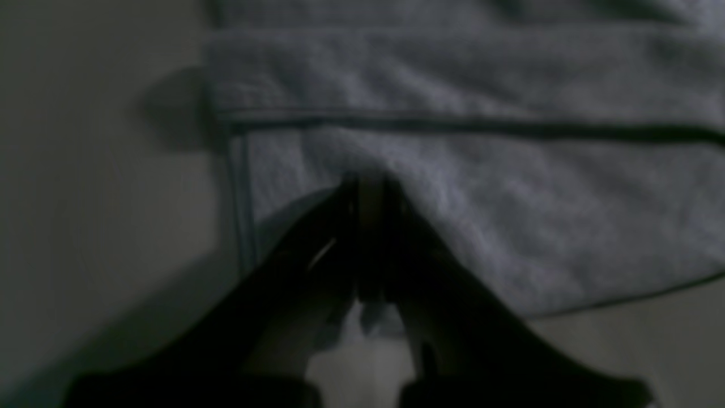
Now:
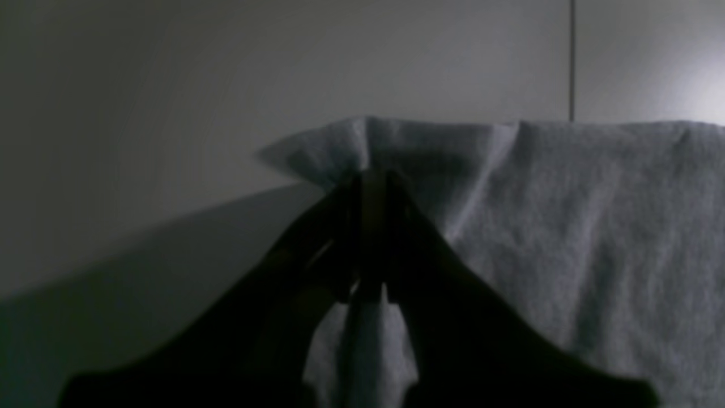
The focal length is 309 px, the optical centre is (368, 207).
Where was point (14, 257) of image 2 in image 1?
out of view
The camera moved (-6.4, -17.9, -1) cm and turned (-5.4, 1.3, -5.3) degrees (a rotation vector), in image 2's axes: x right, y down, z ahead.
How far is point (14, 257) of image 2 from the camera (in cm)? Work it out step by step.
Same point in image 1: out of view, so can't triangulate
Estimated depth ≈ 12.4 cm
